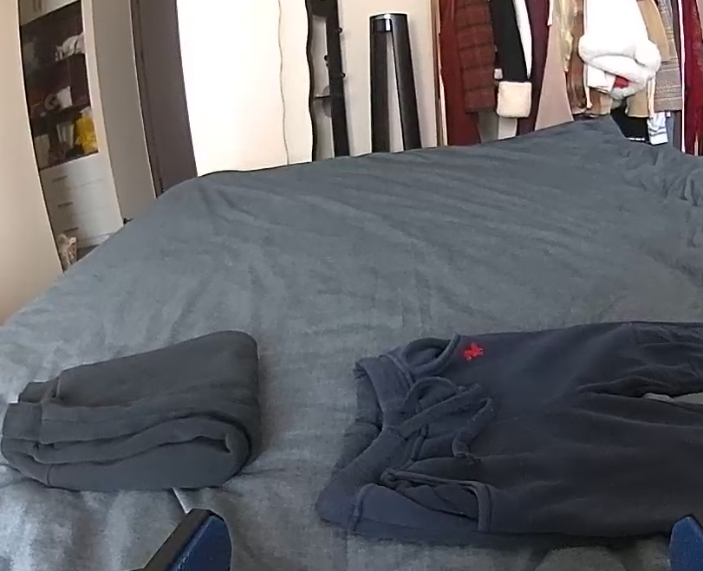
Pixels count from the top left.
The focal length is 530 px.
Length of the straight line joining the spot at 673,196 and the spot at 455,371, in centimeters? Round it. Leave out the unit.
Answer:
83
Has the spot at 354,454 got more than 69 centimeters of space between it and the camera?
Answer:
no
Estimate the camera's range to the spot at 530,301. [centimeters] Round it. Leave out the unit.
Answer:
61
